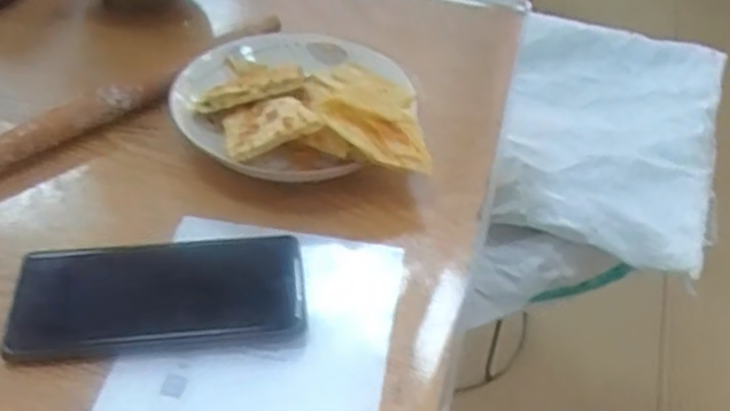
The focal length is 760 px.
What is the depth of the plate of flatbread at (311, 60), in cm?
57.1
